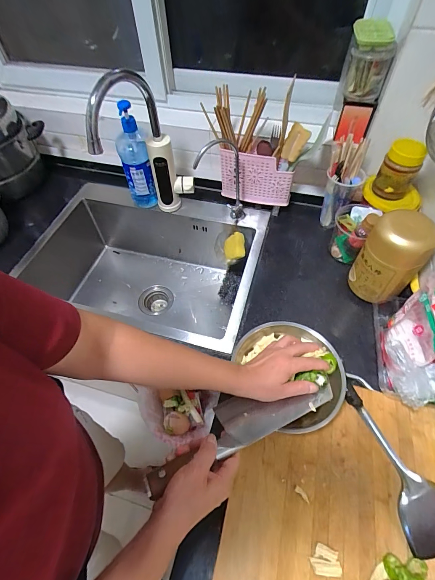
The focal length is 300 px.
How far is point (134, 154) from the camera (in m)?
0.756
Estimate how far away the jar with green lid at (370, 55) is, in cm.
64.9
